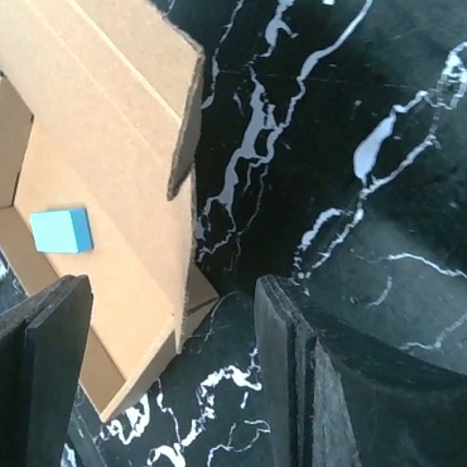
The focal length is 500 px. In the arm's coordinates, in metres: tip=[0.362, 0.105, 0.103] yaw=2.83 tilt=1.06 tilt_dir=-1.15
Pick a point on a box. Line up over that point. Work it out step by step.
Box: pixel (92, 63)
Where the gripper would land: (335, 243)
Offset right in the image ~ -0.042 m
Offset up in the image ~ 0.067 m
Image right, in the arm's axes = (cos(yaw), sin(yaw)) = (cos(2.83), sin(2.83)) = (-0.952, 0.307)
Image up, in the arm's axes = (-sin(yaw), cos(yaw)) = (-0.307, -0.952)
Move = offset right * image right + offset up * image up = -0.042 * (-0.952, 0.307) + 0.067 * (-0.307, -0.952) = (0.019, -0.077) m
New position = tip + move = (0.362, 0.105) + (0.019, -0.077) = (0.381, 0.028) m
Distance to move = sqrt(0.019**2 + (-0.077)**2) = 0.079 m
Lined up already (within 0.02 m)? 0.079 >= 0.02, so no
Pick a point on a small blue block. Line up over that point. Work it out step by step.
Small blue block: pixel (62, 231)
Where the gripper would land: (335, 243)
Offset right in the image ~ -0.202 m
Offset up in the image ~ -0.021 m (as if seen from straight overhead; perspective puts the point's pixel above the landing spot)
Image right, in the arm's axes = (cos(yaw), sin(yaw)) = (cos(2.83), sin(2.83)) = (-0.952, 0.307)
Image up, in the arm's axes = (-sin(yaw), cos(yaw)) = (-0.307, -0.952)
Move = offset right * image right + offset up * image up = -0.202 * (-0.952, 0.307) + (-0.021) * (-0.307, -0.952) = (0.199, -0.042) m
New position = tip + move = (0.362, 0.105) + (0.199, -0.042) = (0.561, 0.063) m
Distance to move = sqrt(0.199**2 + (-0.042)**2) = 0.203 m
Lined up already (within 0.02 m)? 0.203 >= 0.02, so no
